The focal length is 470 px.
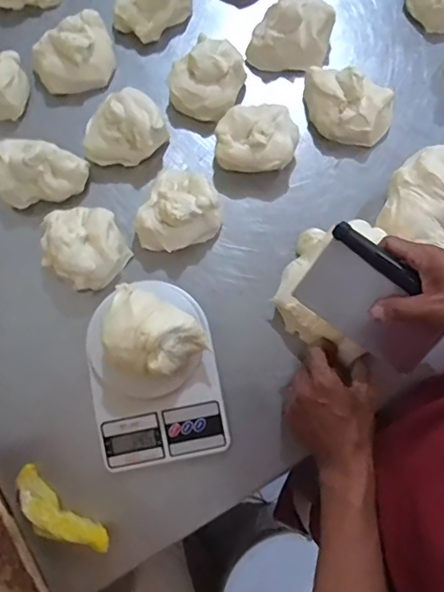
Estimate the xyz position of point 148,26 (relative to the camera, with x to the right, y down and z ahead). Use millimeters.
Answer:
(-99, -366, 653)

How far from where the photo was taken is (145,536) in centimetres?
56.0

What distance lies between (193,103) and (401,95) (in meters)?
0.285

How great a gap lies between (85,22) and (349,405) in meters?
0.589

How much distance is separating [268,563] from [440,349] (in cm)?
64.5

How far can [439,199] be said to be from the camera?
55.9cm

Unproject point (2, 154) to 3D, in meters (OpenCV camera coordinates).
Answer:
(-0.275, -0.178, 0.604)

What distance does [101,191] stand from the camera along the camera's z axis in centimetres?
64.0

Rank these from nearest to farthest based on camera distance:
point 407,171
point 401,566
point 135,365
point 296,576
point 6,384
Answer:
1. point 401,566
2. point 135,365
3. point 407,171
4. point 6,384
5. point 296,576

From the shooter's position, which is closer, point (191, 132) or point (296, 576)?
point (191, 132)

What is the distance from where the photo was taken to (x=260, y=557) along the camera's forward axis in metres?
0.971

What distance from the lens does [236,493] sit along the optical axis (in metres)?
0.567

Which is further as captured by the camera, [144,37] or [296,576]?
[296,576]

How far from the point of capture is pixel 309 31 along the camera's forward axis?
0.629 metres

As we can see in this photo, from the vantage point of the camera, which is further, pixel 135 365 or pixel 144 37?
pixel 144 37

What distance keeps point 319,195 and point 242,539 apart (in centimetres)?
112.6

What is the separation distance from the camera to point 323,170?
630 mm

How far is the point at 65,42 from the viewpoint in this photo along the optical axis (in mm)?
626

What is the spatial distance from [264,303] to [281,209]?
12.8cm

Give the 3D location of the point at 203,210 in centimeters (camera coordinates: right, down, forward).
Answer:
(-2.3, -10.4, 58.0)

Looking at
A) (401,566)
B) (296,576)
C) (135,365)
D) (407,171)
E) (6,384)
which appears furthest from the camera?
(296,576)

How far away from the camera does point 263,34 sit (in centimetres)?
63.6

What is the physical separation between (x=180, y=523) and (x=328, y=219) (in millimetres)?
421
